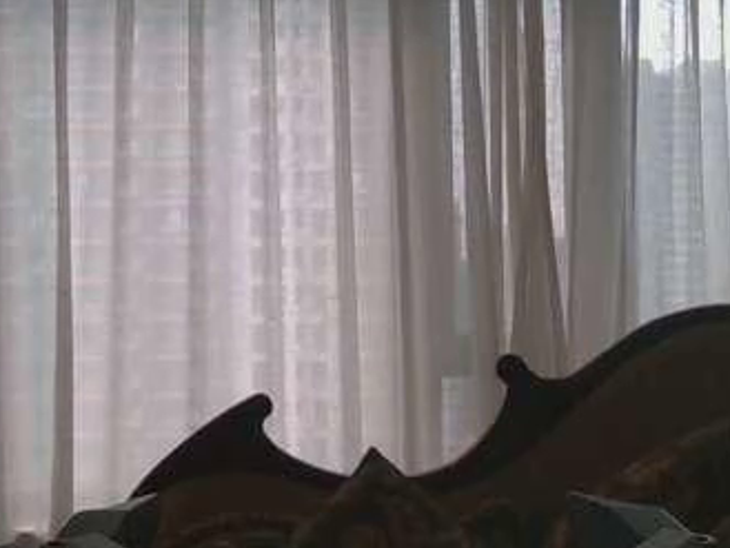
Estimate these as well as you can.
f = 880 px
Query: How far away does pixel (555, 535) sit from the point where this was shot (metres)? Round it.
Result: 1.6 metres
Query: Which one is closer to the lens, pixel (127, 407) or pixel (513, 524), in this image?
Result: Pixel (513, 524)
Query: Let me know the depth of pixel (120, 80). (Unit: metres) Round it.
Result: 2.4 metres
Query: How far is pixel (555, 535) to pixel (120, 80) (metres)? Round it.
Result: 1.7 metres
